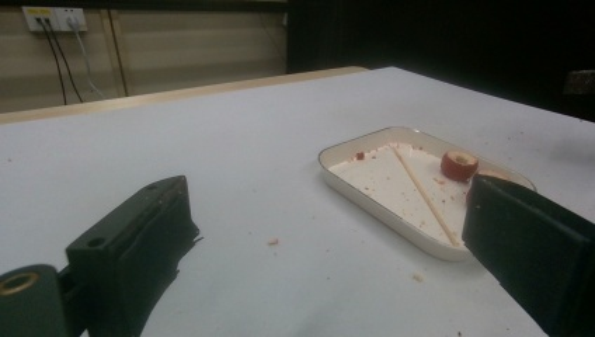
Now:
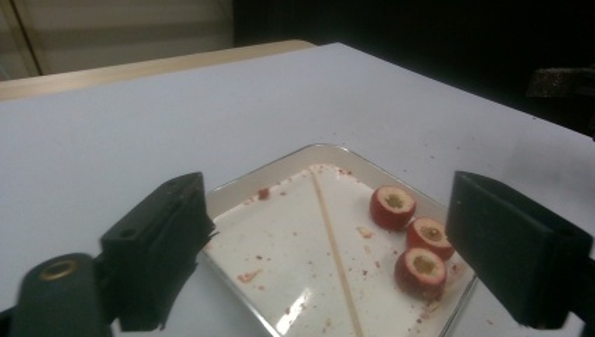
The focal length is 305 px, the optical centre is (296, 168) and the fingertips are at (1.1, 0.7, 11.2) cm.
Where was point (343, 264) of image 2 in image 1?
[427, 196]
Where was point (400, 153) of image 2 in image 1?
[459, 139]
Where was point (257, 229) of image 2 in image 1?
[361, 174]
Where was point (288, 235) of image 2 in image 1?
[383, 178]
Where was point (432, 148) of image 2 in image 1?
[486, 137]
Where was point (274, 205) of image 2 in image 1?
[369, 163]
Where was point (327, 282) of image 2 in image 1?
[417, 204]
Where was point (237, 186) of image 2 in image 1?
[342, 148]
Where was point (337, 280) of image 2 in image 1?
[424, 203]
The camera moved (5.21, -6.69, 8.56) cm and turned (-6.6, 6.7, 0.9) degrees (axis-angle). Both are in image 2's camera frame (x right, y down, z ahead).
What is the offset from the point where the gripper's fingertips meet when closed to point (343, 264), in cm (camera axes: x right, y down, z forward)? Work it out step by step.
Match in image 1: (427, 196)
Lens distortion: small
Without the rotation = (427, 196) rotated by (6.6, -6.7, -0.9) degrees = (386, 159)
Parallax in y = 159 − 264 = -105 px
Pixels from centre = 159 − 168 = -9 px
Depth = (focal length × move down − pixels from centre × move ahead) ÷ parallax = (305 × (-6.69) − (-9) × 8.56) ÷ (-105) = (-2040.45 − (-77.04)) ÷ (-105) = -1963.41 ÷ (-105) = 18.7 cm
Right of the camera = (x − centre x) × depth ÷ focal length = (343 − 296) × 18.7 ÷ 305 = 2.9 cm
Down from the camera = (y − centre y) × depth ÷ focal length = (264 − 168) × 18.7 ÷ 305 = 5.9 cm
From the fingertips = (right, down, depth) − fingertips = (2.9, 5.9, 18.7) − (1.1, 0.7, 11.2) = (1.8, 5.2, 7.5) cm
Between the fingers? no
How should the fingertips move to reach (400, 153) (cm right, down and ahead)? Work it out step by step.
Match in image 1: (459, 139)
Lens distortion: small
Without the rotation = (459, 139) rotated by (6.6, -6.7, -0.9) degrees = (417, 103)
Parallax in y = 103 − 153 = -50 px
Pixels from centre = 103 − 168 = -65 px
Depth = (focal length × move down − pixels from centre × move ahead) ÷ parallax = (305 × (-6.69) − (-65) × 8.56) ÷ (-50) = (-2040.45 − (-556.4)) ÷ (-50) = -1484.05 ÷ (-50) = 29.7 cm
Right of the camera = (x − centre x) × depth ÷ focal length = (400 − 296) × 29.7 ÷ 305 = 10.1 cm
Down from the camera = (y − centre y) × depth ÷ focal length = (153 − 168) × 29.7 ÷ 305 = -1.5 cm
From the fingertips = (right, down, depth) − fingertips = (10.1, -1.5, 29.7) − (1.1, 0.7, 11.2) = (9.0, -2.2, 18.5) cm
Between the fingers? no
